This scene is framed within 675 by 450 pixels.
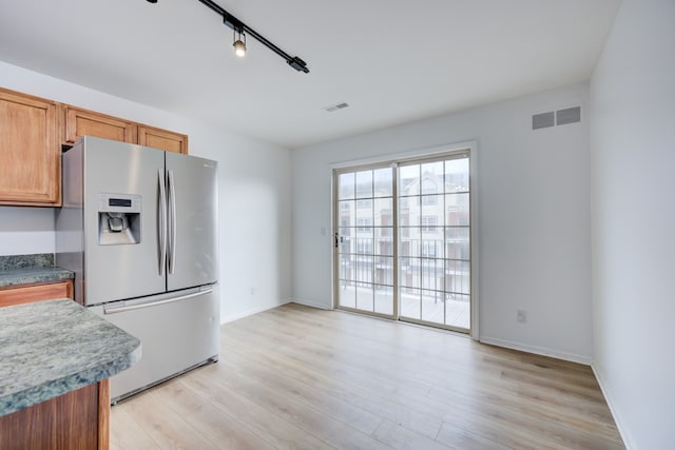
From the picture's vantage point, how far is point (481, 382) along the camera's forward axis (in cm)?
238

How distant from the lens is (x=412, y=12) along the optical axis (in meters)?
1.78

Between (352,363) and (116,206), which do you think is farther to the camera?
(352,363)

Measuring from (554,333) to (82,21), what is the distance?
4.47 meters

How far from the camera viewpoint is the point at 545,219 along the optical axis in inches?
111

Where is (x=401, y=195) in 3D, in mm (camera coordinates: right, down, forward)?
(852, -395, 3867)

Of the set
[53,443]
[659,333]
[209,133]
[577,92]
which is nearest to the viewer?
[53,443]

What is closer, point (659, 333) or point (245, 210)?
point (659, 333)

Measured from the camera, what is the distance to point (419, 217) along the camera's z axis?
3.69m

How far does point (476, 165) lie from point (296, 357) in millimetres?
2756

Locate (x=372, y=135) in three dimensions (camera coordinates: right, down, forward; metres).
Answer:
(0.49, -1.24, 4.02)

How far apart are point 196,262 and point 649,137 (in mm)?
3210

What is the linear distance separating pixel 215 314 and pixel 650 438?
10.0ft

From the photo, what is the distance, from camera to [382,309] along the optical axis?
158 inches

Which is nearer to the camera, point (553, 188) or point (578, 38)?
point (578, 38)

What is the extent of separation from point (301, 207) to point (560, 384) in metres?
3.77

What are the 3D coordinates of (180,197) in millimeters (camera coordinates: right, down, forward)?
(-1378, -241, 2547)

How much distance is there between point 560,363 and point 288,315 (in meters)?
3.10

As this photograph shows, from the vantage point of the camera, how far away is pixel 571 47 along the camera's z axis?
2.16 meters

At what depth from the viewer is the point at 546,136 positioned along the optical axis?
9.24 ft

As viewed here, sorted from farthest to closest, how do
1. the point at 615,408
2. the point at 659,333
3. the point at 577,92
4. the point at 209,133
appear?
1. the point at 209,133
2. the point at 577,92
3. the point at 615,408
4. the point at 659,333

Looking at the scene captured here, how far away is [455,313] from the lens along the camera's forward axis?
3453 millimetres

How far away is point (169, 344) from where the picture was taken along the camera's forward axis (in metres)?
2.41
